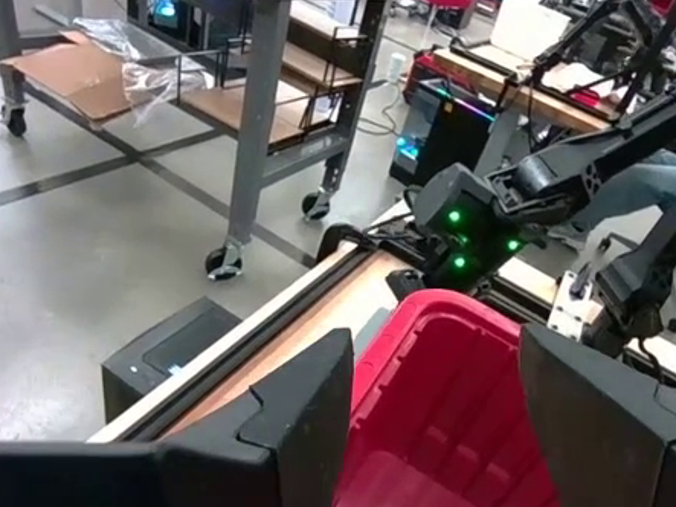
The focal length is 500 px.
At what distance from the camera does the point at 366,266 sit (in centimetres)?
74.1

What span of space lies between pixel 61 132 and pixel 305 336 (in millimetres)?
2128

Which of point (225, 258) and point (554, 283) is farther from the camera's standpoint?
point (225, 258)

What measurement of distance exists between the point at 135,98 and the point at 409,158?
1.404m

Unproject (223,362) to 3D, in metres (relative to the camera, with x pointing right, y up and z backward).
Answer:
(-0.120, -0.117, -0.543)

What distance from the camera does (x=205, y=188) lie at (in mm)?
2205

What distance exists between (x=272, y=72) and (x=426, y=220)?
1005 millimetres

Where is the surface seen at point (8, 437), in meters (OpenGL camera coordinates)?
(-0.751, -0.423, -1.213)

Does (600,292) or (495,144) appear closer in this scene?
(600,292)

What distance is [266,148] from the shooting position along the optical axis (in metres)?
1.549

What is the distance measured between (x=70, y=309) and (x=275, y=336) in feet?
3.910

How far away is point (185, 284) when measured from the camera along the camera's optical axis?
1726 millimetres

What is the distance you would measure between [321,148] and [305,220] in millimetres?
400

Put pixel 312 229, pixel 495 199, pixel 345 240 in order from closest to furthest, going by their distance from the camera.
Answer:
1. pixel 495 199
2. pixel 345 240
3. pixel 312 229

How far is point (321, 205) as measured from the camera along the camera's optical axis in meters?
2.176

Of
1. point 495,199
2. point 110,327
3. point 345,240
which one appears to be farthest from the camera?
point 110,327

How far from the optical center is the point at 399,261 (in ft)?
2.530

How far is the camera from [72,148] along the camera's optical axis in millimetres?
2210

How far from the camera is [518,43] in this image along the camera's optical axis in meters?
2.346

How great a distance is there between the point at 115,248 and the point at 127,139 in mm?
783

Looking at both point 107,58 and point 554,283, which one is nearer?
point 554,283

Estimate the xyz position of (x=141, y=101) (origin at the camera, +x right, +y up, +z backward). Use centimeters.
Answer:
(-68.9, 53.7, -184.2)

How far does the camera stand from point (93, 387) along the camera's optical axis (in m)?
1.354
